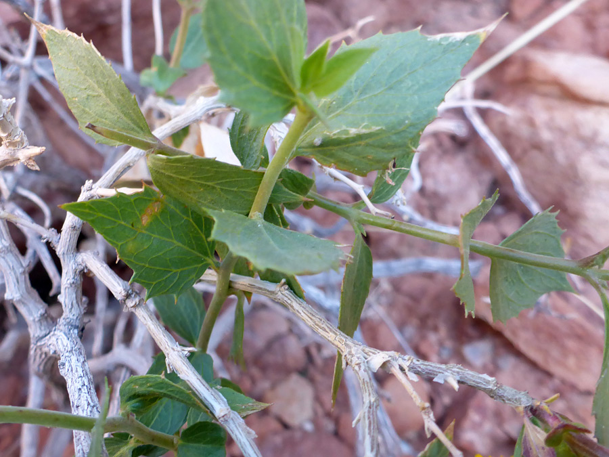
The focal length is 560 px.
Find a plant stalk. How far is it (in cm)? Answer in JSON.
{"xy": [254, 212], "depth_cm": 9.0}
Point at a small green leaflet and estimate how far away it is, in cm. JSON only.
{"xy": [386, 99], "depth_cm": 9.0}
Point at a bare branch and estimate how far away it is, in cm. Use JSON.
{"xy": [355, 346], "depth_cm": 9.0}
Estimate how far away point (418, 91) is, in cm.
8.9
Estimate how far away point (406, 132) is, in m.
0.088
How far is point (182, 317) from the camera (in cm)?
13.4
